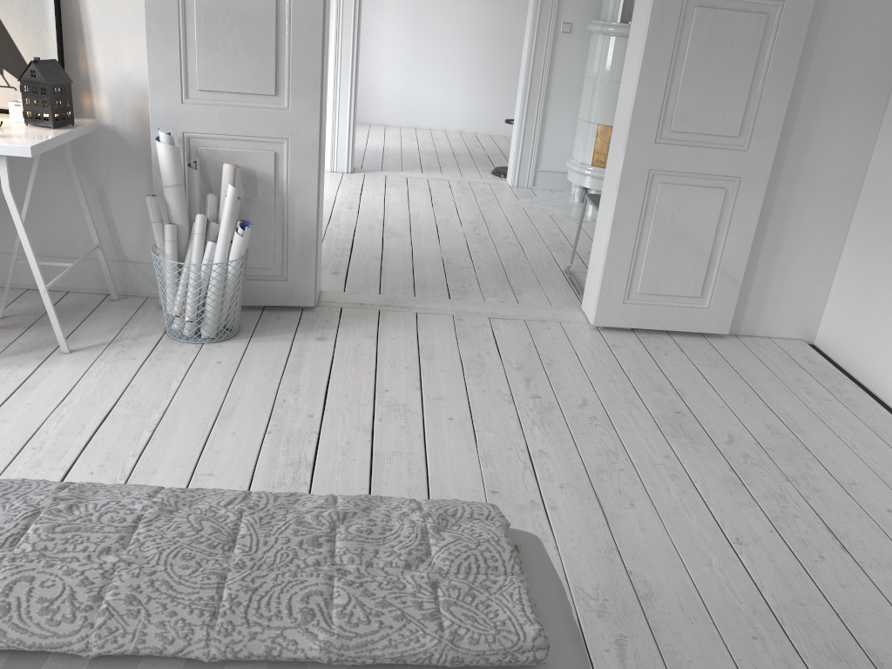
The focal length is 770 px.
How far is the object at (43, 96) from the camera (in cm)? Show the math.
Opposite edges: (46, 59), (46, 127)
Physical size: about 25.6 cm
Size in the image = 127 - 59 = 68 px
Distance = focal length * physical size / size in the image = 770 * 25.6 / 68 = 289.9 cm
